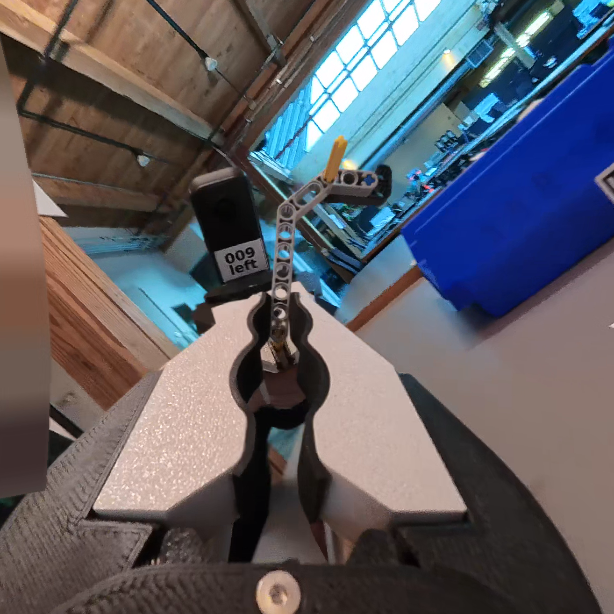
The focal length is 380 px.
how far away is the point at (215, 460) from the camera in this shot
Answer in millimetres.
69

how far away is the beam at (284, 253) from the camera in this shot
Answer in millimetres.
159

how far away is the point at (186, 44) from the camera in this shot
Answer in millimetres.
3772

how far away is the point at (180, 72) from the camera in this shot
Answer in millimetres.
3983

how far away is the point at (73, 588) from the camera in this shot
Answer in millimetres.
48

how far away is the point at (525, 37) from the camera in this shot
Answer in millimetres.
5486

